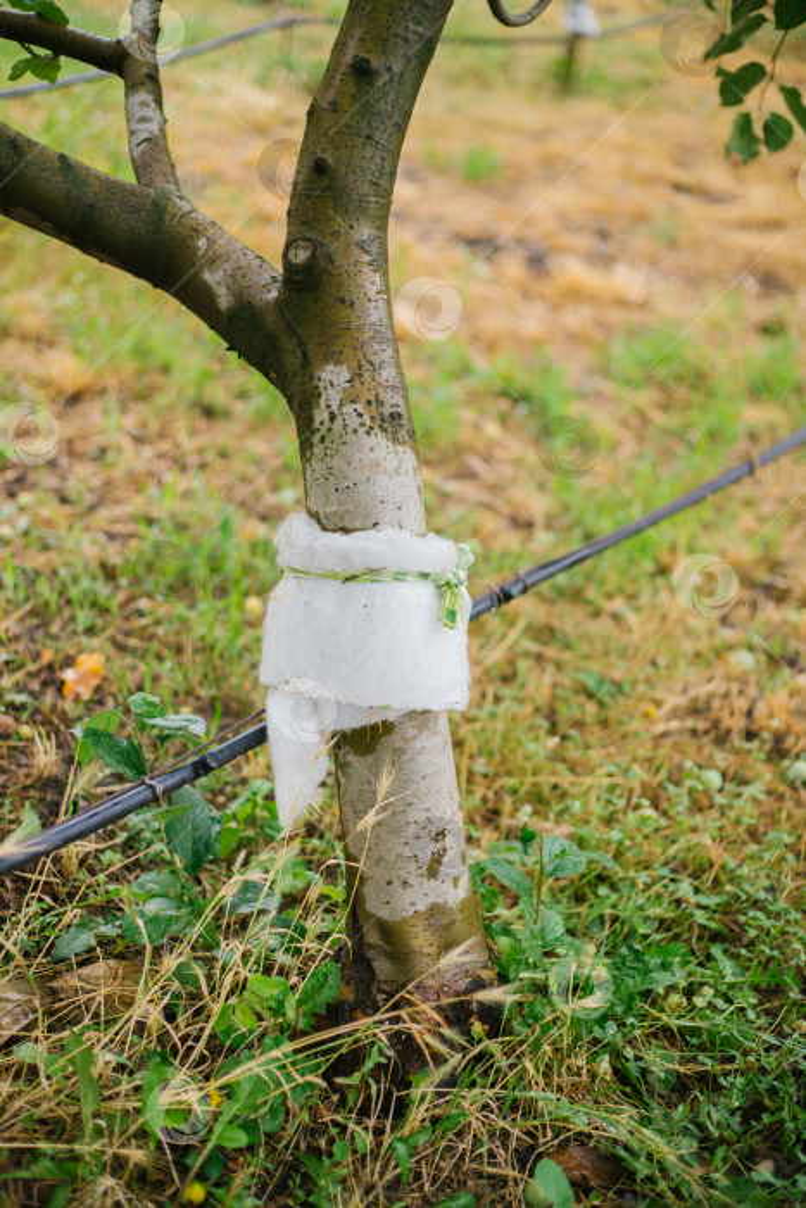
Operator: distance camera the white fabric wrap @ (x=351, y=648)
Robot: approximately 69.6 centimeters
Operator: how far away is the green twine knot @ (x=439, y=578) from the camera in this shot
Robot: approximately 72.0 centimeters
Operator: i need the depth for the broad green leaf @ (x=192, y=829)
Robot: approximately 75.8 centimeters
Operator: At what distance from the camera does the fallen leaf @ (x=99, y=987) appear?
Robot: approximately 76.1 centimeters
